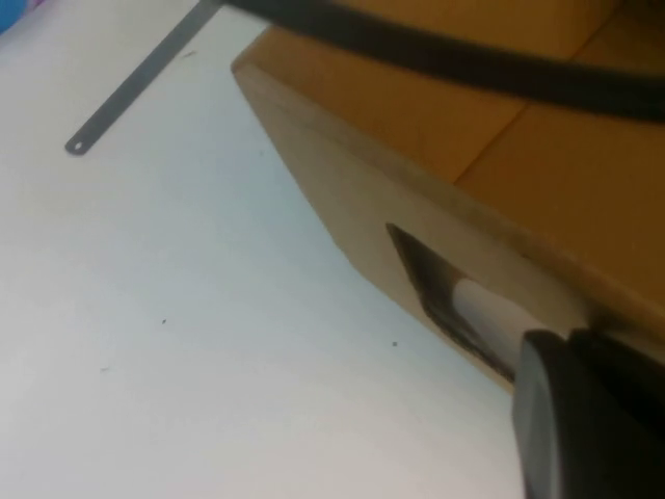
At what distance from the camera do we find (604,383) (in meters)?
0.093

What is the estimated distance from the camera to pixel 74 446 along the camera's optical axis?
1.412 feet

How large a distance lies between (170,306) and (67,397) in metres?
0.096

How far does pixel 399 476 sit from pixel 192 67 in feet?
1.431

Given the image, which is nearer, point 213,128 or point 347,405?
point 347,405

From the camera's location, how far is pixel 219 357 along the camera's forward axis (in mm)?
440

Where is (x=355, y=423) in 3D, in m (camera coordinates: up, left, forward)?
(-0.105, -0.020, 0.394)

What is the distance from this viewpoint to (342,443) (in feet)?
1.279

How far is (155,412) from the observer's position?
429mm

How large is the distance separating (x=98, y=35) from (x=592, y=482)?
0.730 meters

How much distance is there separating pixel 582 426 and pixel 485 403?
0.315 meters

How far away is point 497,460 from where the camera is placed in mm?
362

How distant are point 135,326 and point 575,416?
0.426 meters

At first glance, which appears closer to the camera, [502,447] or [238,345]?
[502,447]

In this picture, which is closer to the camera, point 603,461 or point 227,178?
point 603,461

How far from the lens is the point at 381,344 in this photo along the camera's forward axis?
1.369 ft

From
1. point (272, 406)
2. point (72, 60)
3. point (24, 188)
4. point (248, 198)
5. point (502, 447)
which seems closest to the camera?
point (502, 447)

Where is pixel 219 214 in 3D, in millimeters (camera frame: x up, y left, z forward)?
(34, 85, 509)

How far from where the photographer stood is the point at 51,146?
609 millimetres

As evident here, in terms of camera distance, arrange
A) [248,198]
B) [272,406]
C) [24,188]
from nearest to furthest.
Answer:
[272,406]
[248,198]
[24,188]

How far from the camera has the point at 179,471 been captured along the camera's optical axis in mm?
403

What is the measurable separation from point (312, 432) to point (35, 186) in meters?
0.363

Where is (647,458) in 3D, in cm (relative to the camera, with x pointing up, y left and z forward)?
(-2.3, -3.6, 7.1)
